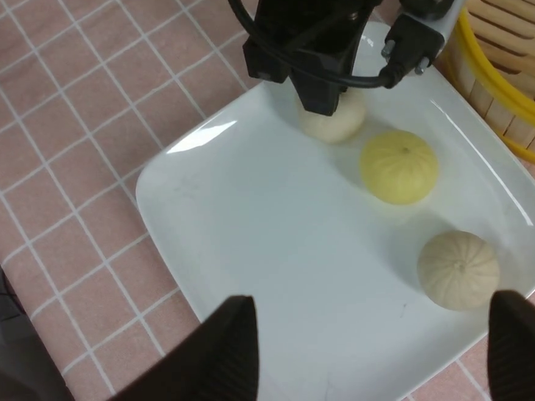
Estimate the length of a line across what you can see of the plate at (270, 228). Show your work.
Physical size ≈ 24.9 cm
Edge pixels: (249, 91), (450, 362)
Apparent size = sqrt((450 - 249)^2 + (362 - 91)^2) = 337 px
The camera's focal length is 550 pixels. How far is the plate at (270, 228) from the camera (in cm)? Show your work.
Depth = focal length * physical size / apparent size = 550 * 24.9 / 337 = 40.6 cm
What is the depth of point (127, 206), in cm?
42.9
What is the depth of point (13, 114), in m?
0.462
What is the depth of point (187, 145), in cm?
42.7
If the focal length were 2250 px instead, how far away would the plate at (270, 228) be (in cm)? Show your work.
Depth = focal length * physical size / apparent size = 2250 * 24.9 / 337 = 166.2 cm
